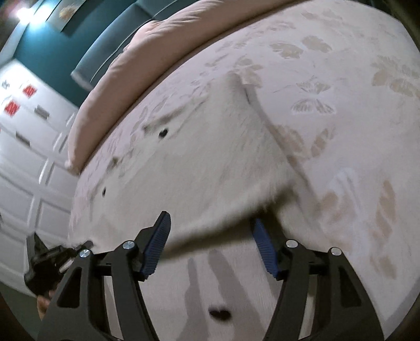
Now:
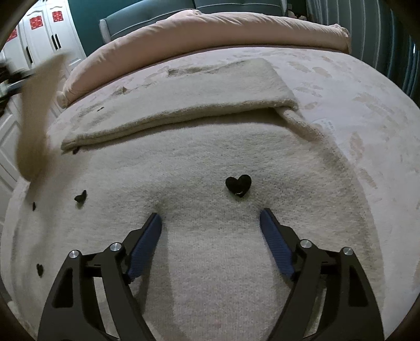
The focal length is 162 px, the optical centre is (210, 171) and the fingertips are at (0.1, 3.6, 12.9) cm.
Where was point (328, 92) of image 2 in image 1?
[340, 89]
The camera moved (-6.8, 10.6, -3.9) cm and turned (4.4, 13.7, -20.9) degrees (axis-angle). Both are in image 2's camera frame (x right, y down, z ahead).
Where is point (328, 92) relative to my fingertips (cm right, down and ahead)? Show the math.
In image 1: (340, 89)
Lens distortion: too large to triangulate
Depth by eye ≈ 19.2 cm
Right of the camera ≈ 19.7 cm
Down from the camera ≈ -13.2 cm
Offset = (right, down, depth) − fingertips = (19.7, -13.2, 19.2) − (0.1, 3.6, 12.9) = (19.6, -16.8, 6.3) cm
Would closing now pinch that exact spot? no
